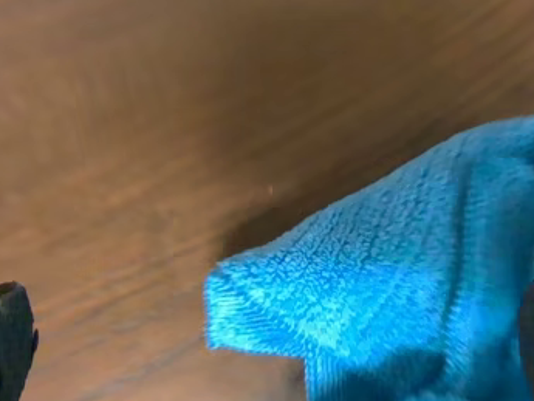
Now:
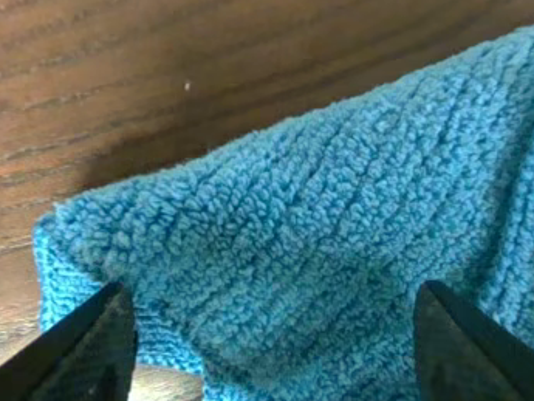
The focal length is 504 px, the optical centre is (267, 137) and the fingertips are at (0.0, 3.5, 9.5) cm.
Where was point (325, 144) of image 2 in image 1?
[356, 215]
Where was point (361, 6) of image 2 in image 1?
[361, 133]
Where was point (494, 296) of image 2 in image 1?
[466, 287]
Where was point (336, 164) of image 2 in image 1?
[362, 224]
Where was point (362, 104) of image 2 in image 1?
[372, 190]
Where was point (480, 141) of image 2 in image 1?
[440, 199]
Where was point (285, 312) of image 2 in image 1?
[349, 309]
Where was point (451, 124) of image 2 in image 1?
[421, 192]
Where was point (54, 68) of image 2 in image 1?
[197, 190]
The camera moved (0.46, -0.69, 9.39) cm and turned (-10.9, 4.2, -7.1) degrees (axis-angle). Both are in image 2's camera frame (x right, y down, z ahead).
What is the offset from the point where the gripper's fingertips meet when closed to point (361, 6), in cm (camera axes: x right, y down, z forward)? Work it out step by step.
In image 1: (361, 133)
Lens distortion: small
Corrected for the turn = (361, 133) rotated by (10.9, -4.2, 7.1) degrees = (330, 46)
Parallax in y = 46 - 6 = 40 px
Pixels from centre = 46 - 137 = -91 px
Depth = (focal length · move down - pixels from centre · move ahead) / parallax = (504 · (-0.69) - (-91) · 9.39) / 40 = (-347.76 - (-854.49)) / 40 = 506.73 / 40 = 12.7 cm
Right of the camera = (x - centre x) · depth / focal length = (361 - 267) · 12.7 / 504 = 2.4 cm
Down from the camera = (y - centre y) · depth / focal length = (6 - 137) · 12.7 / 504 = -3.3 cm
From the fingertips = (right, down, depth) - fingertips = (2.4, -3.3, 12.7) - (0.0, 3.5, 9.5) = (2.4, -6.8, 3.2) cm
Is that point where the fingertips would close? no
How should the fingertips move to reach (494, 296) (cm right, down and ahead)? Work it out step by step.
In image 1: (466, 287)
Lens distortion: small
Corrected for the turn = (466, 287) rotated by (10.9, -4.2, 7.1) degrees = (405, 204)
Parallax in y = 204 - 296 = -92 px
Pixels from centre = 204 - 137 = 67 px
Depth = (focal length · move down - pixels from centre · move ahead) / parallax = (504 · (-0.69) - 67 · 9.39) / (-92) = (-347.76 - 629.13) / (-92) = -976.89 / (-92) = 10.6 cm
Right of the camera = (x - centre x) · depth / focal length = (494 - 267) · 10.6 / 504 = 4.8 cm
Down from the camera = (y - centre y) · depth / focal length = (296 - 137) · 10.6 / 504 = 3.3 cm
From the fingertips = (right, down, depth) - fingertips = (4.8, 3.3, 10.6) - (0.0, 3.5, 9.5) = (4.8, -0.2, 1.1) cm
Is that point where the fingertips would close? maybe
